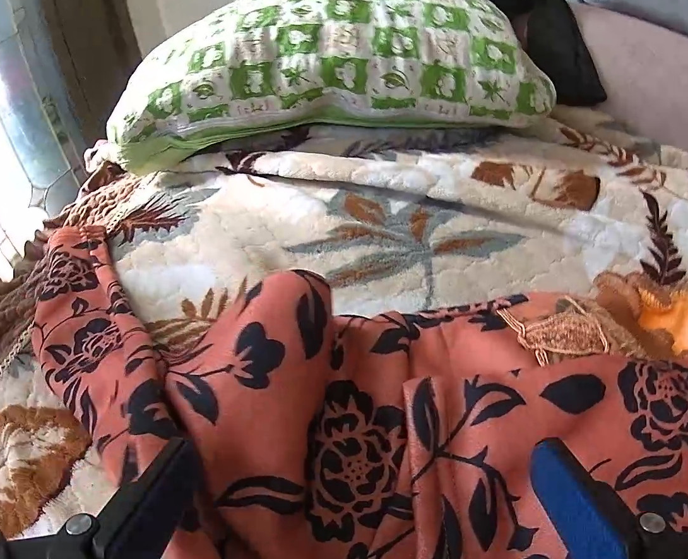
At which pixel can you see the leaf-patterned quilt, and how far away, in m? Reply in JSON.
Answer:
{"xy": [428, 223], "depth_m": 0.296}

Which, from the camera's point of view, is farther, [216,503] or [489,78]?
[489,78]

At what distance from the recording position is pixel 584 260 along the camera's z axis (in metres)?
0.255

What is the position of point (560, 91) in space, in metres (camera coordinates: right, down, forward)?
(0.264, -0.246, 0.390)

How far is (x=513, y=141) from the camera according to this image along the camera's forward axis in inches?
15.53

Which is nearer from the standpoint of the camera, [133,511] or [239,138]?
[133,511]

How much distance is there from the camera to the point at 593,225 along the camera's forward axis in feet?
0.859

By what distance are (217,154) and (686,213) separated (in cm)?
50.4

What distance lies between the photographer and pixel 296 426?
0.136 meters

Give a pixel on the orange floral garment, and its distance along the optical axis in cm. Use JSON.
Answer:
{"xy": [491, 463], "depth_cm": 13.0}

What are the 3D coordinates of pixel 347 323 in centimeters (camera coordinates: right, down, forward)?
(0.2, 2.3, 20.5)

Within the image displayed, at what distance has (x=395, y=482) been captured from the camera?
14.2 cm

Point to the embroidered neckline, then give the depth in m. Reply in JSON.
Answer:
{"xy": [668, 318], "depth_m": 0.190}

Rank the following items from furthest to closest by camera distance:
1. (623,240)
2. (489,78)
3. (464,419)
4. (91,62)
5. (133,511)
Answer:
(91,62), (489,78), (623,240), (464,419), (133,511)

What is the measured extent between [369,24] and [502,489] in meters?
0.390

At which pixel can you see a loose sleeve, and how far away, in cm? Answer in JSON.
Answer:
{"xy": [81, 337], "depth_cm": 22.1}

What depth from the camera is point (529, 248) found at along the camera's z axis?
26.7cm

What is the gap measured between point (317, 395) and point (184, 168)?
1.221 ft

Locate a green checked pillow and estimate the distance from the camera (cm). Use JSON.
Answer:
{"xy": [333, 58], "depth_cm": 33.1}

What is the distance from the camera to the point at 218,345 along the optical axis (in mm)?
156

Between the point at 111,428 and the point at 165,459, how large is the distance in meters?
0.048

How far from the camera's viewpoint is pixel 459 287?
0.244 meters
